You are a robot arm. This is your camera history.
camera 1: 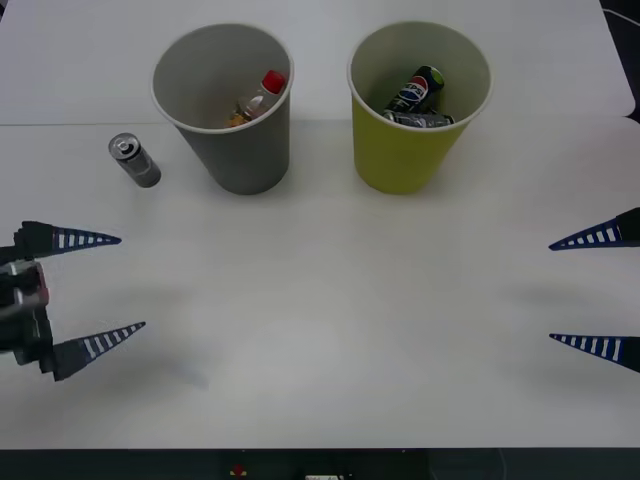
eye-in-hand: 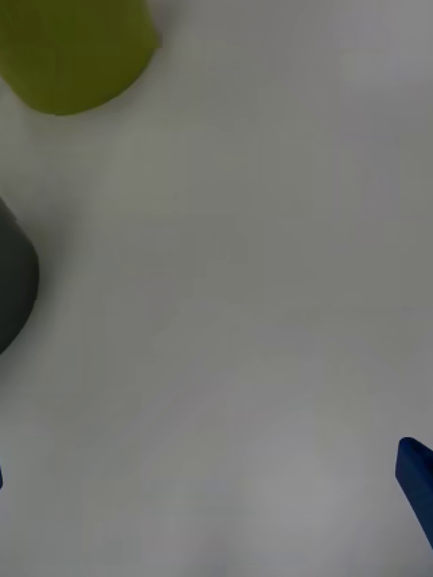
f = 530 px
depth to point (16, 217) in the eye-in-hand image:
464 millimeters
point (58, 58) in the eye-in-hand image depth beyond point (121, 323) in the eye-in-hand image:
70 millimeters
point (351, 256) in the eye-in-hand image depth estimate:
375 millimeters
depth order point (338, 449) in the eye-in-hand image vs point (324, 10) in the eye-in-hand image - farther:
point (324, 10) in the eye-in-hand image
